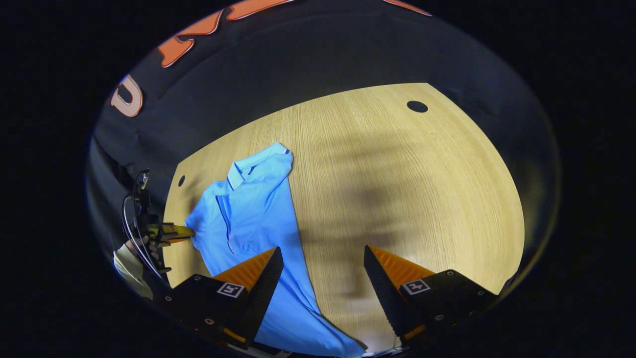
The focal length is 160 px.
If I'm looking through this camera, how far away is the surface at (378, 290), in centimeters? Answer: 8.8 centimeters.
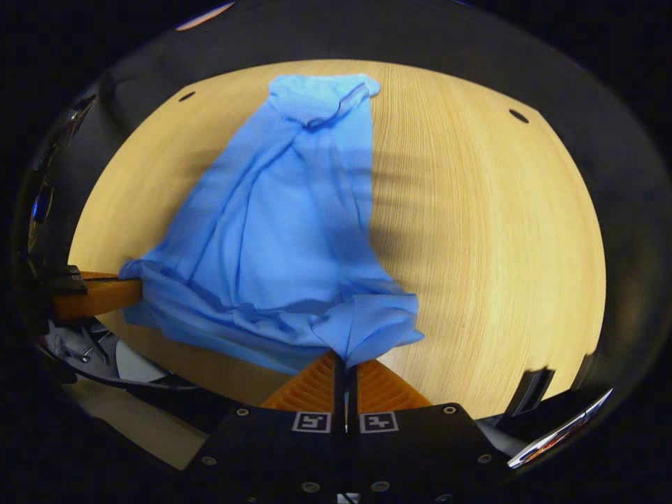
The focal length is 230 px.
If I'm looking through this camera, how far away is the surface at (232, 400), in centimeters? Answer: 16.0 centimeters.
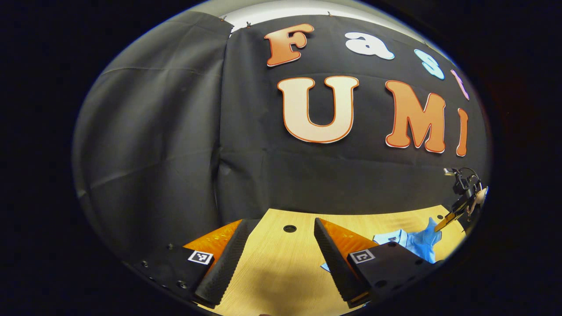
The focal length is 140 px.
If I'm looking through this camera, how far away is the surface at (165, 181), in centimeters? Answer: 39.7 centimeters.
